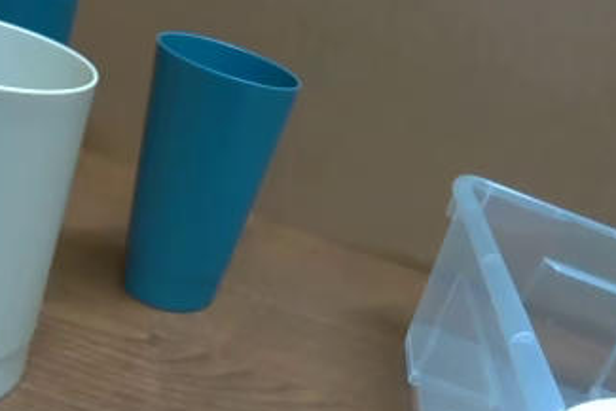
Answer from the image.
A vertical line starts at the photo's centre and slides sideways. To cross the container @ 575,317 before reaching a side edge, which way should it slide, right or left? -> right
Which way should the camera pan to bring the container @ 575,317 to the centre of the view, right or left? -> right
